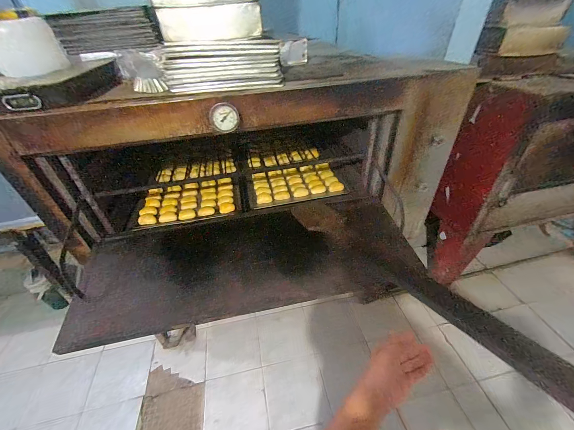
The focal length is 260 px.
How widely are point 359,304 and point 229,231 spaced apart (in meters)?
0.979

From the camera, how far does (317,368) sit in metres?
1.416

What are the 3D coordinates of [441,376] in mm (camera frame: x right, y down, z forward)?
(802, 841, 1327)

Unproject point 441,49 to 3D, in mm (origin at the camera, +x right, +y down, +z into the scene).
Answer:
(617, -663, 1022)

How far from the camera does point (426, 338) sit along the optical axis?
55.95 inches

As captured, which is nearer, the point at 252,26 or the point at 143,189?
the point at 252,26

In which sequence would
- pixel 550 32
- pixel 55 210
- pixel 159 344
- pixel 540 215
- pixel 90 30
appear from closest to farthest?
pixel 55 210, pixel 550 32, pixel 90 30, pixel 159 344, pixel 540 215

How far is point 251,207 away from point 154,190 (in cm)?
48.6

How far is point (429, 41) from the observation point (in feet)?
3.546

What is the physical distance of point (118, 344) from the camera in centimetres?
151.4

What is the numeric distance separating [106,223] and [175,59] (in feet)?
2.244

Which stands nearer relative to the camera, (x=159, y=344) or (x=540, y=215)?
(x=159, y=344)

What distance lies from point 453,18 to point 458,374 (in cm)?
163.1

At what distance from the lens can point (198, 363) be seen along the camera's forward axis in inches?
57.49

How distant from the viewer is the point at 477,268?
1.901 metres

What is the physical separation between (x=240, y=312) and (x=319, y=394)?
0.681 metres

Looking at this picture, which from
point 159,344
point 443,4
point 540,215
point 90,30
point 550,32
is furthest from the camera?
point 540,215

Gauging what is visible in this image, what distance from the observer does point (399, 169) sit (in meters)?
1.028

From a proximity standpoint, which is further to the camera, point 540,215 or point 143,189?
point 540,215

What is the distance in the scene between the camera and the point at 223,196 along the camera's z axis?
1.176 metres

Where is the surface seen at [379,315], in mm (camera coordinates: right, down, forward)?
(564, 615, 1560)

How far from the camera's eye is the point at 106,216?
39.62 inches

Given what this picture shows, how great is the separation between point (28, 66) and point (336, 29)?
1624 millimetres
